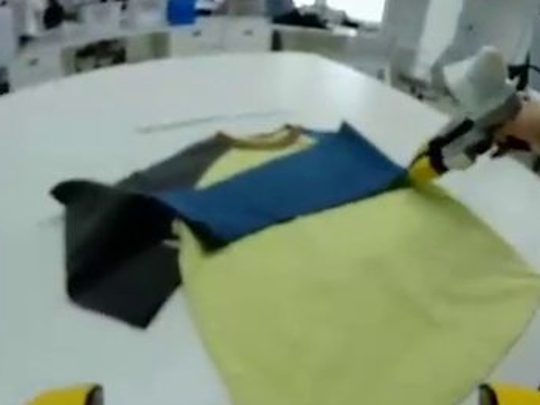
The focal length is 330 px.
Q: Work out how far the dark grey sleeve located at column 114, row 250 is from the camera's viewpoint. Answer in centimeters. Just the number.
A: 26
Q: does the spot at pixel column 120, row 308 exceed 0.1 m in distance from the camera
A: yes
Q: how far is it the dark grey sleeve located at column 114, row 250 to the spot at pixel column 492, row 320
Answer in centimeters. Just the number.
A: 35
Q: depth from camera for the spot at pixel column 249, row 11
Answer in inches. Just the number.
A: 156
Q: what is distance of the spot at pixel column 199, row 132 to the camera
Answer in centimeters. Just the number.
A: 50
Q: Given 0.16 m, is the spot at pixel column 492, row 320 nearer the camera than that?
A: no
